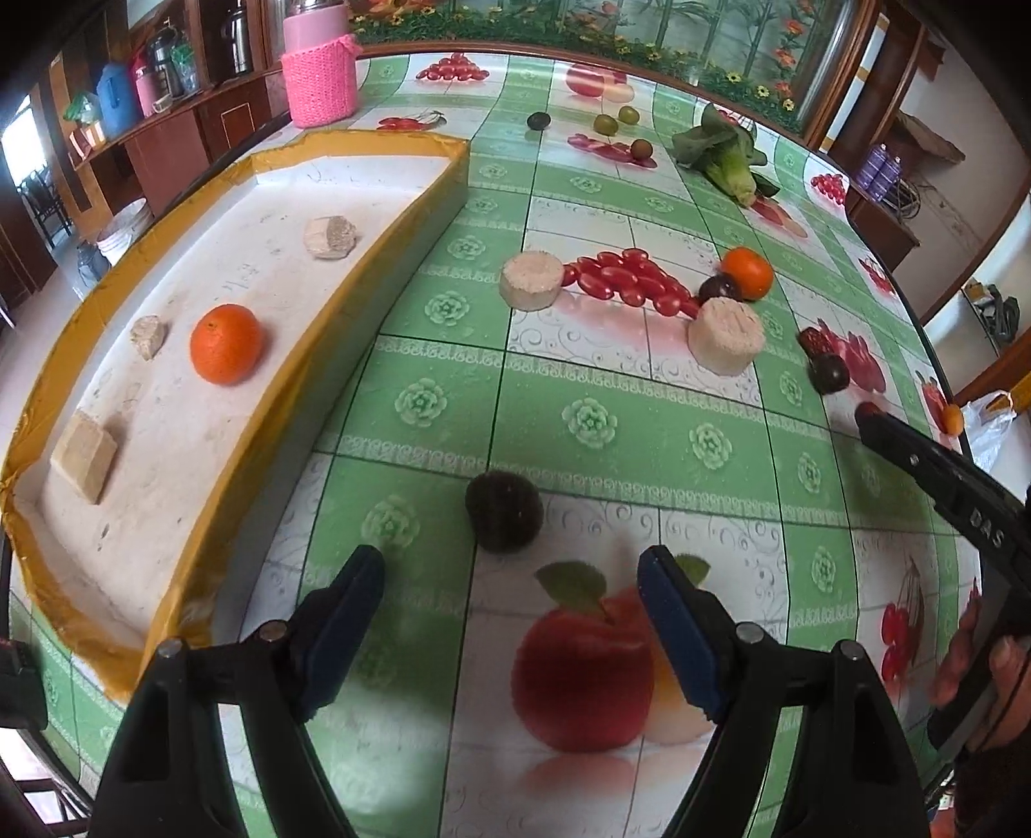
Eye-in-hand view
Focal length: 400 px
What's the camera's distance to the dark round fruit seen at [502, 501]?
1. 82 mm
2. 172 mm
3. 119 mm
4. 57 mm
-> 3. 119 mm
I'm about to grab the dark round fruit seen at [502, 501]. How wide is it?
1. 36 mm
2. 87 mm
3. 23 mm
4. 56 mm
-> 3. 23 mm
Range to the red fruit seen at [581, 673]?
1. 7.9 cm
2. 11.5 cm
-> 2. 11.5 cm
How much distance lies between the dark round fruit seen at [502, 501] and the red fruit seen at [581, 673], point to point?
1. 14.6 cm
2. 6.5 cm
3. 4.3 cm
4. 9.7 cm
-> 2. 6.5 cm
